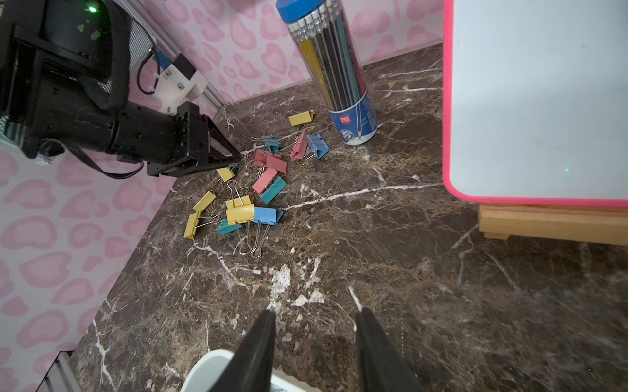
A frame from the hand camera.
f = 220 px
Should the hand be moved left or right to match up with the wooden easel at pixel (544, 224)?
Right
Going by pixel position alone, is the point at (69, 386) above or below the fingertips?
Below
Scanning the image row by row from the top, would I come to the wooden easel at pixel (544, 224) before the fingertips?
Yes
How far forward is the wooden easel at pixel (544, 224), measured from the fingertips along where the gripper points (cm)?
7.8 centimeters
